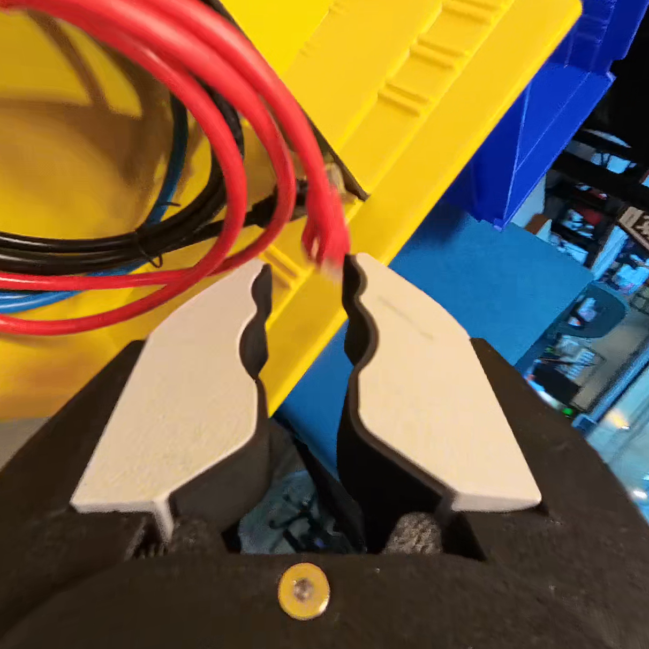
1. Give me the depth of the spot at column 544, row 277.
Roughly 51 cm from the viewpoint.
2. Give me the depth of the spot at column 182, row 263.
Roughly 20 cm from the viewpoint.
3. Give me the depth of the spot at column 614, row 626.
Roughly 5 cm from the viewpoint.
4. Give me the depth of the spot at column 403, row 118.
Roughly 18 cm from the viewpoint.
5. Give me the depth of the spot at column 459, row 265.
Roughly 53 cm from the viewpoint.
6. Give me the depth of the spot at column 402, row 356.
Roughly 9 cm from the viewpoint.
